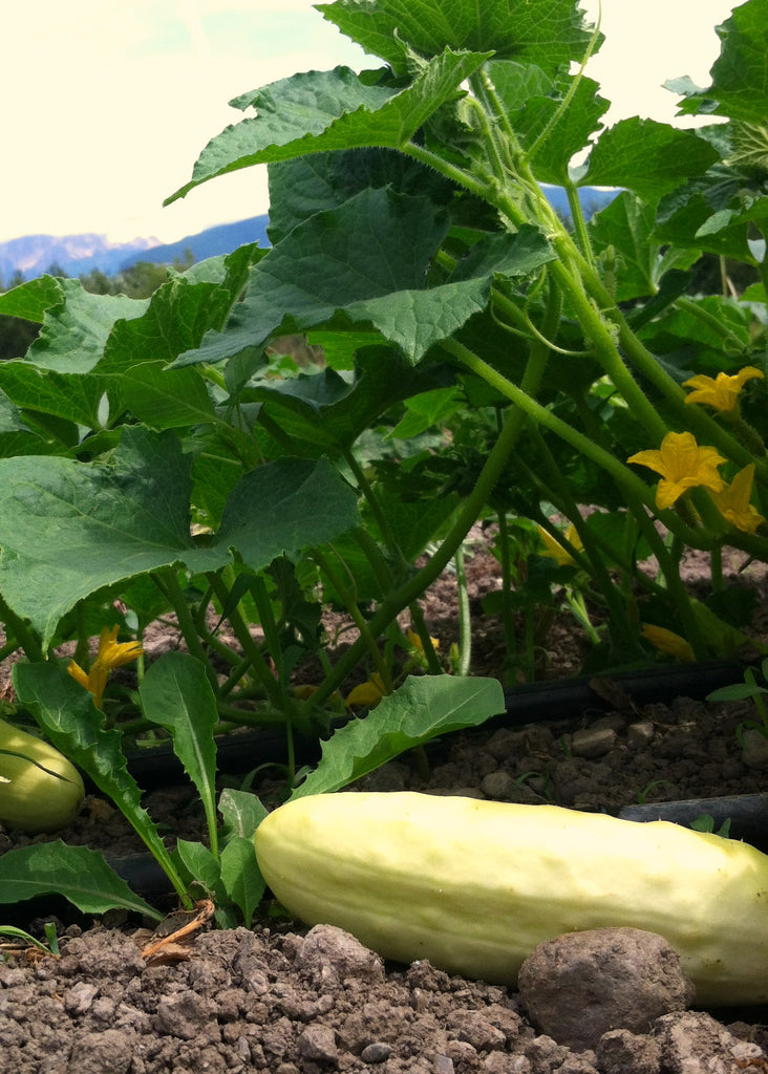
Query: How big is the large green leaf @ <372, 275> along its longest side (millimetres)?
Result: 207 millimetres
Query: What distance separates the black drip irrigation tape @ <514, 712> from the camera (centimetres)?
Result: 106.6 centimetres
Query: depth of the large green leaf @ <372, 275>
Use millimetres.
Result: 910 millimetres
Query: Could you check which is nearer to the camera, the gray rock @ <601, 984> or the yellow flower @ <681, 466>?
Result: the gray rock
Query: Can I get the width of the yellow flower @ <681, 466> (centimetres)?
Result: 5.4 centimetres
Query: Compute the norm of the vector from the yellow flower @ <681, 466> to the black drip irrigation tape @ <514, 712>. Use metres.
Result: 0.212 metres
